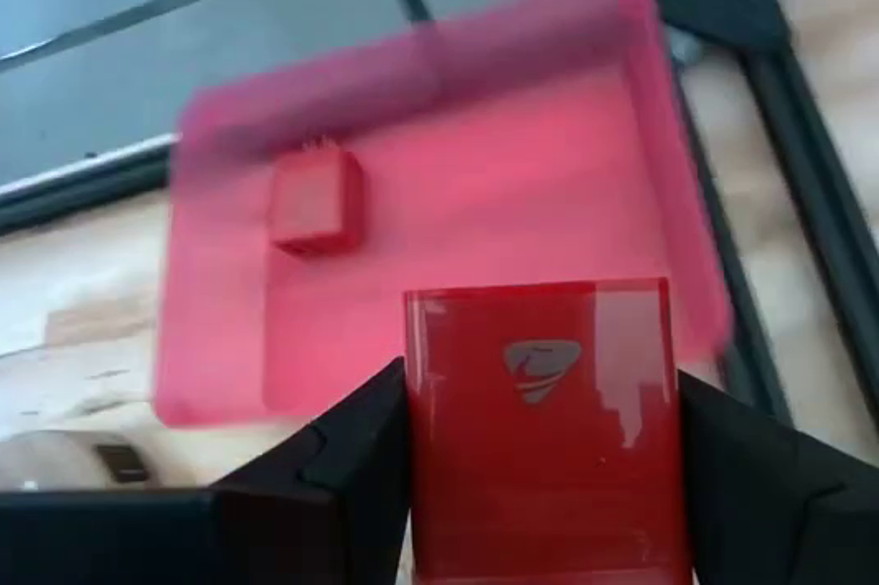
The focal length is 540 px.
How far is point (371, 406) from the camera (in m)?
0.083
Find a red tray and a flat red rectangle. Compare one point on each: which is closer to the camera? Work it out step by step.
Red tray: at (452, 142), depth ~ 32.6 cm
Flat red rectangle: at (540, 417), depth ~ 8.5 cm
Compare the depths: 8.5 < 32.6
Closer to the camera: flat red rectangle
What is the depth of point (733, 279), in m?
0.257
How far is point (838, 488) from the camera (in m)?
0.059
